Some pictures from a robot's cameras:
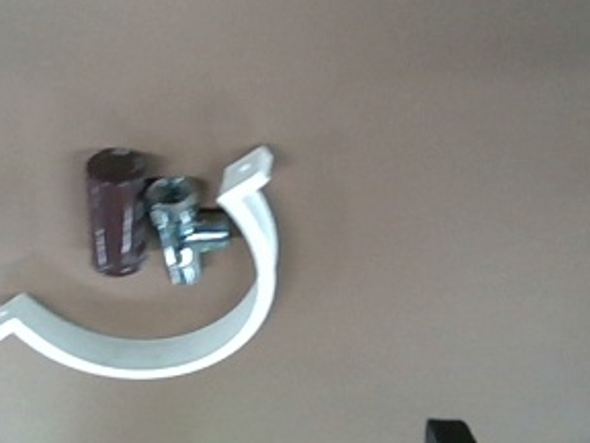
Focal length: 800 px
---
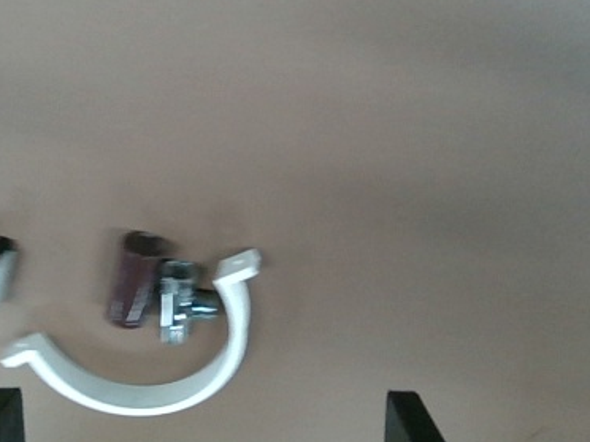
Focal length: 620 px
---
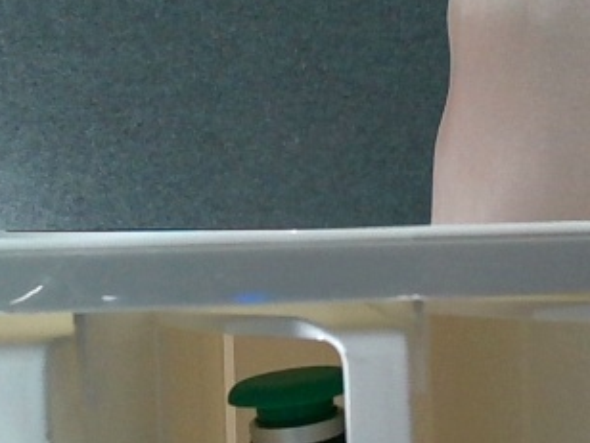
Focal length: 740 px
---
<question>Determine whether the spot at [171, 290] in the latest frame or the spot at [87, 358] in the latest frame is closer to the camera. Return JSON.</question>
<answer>{"answer": "spot at [171, 290] in the latest frame"}</answer>
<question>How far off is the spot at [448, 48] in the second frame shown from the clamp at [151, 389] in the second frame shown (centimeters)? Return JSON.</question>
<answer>{"answer_cm": 31.7}</answer>
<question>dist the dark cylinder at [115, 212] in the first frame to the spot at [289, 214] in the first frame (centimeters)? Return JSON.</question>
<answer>{"answer_cm": 9.0}</answer>
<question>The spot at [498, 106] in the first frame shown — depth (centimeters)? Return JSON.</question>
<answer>{"answer_cm": 37.5}</answer>
